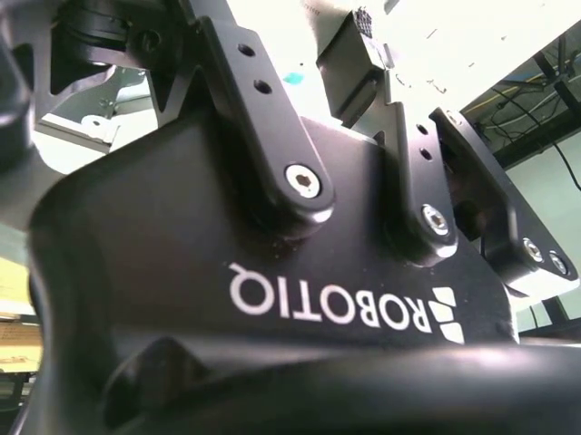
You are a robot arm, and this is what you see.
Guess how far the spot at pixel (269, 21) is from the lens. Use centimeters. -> 14.7
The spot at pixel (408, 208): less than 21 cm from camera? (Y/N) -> Y.
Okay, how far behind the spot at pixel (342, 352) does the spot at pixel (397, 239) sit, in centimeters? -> 2.1
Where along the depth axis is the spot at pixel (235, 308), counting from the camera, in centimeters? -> 6.3
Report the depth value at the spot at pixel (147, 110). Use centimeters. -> 23.2
